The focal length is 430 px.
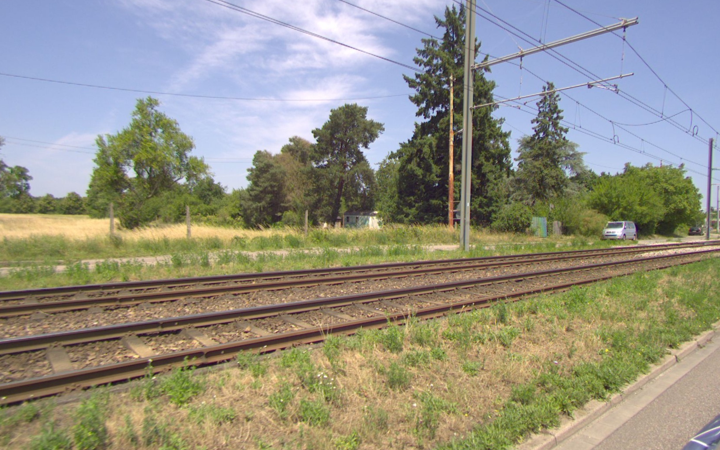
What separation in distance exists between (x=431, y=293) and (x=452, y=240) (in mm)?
20143

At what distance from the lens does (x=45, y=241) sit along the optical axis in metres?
14.6

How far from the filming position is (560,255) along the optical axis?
19608mm

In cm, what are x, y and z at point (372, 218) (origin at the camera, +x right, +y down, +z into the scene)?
(153, -70, 5135)

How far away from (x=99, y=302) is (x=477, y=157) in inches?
1466

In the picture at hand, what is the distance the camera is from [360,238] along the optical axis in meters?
24.3

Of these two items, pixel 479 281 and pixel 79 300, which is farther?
pixel 479 281

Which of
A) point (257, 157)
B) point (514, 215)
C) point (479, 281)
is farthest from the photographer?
point (257, 157)

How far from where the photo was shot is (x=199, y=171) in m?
36.3

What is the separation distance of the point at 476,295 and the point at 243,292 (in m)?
4.61

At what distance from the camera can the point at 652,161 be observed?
219ft

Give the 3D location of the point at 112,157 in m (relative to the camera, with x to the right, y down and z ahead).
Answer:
(-19.04, -4.96, 33.26)

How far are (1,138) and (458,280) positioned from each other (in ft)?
126

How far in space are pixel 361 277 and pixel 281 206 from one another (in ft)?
175

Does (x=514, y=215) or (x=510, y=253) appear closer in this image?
(x=510, y=253)

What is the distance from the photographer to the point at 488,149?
42.3 meters

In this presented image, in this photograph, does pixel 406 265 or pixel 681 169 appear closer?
pixel 406 265

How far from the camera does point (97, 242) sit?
15.7 metres

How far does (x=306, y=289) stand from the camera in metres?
8.79

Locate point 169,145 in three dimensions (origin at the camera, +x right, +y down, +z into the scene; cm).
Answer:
(-1483, -595, 3371)

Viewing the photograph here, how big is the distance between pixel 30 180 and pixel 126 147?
1781 cm

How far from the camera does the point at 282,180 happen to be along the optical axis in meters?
59.4

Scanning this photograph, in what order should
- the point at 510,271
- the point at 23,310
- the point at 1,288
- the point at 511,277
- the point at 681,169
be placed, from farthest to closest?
1. the point at 681,169
2. the point at 510,271
3. the point at 511,277
4. the point at 1,288
5. the point at 23,310
